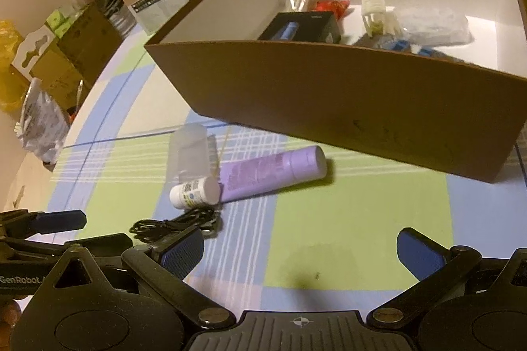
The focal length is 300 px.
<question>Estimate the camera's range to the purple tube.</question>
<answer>Roughly 26.8cm.</answer>
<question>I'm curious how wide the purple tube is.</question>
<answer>Roughly 3.0cm.</answer>
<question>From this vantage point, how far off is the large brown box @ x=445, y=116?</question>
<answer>Roughly 17.4cm.</answer>
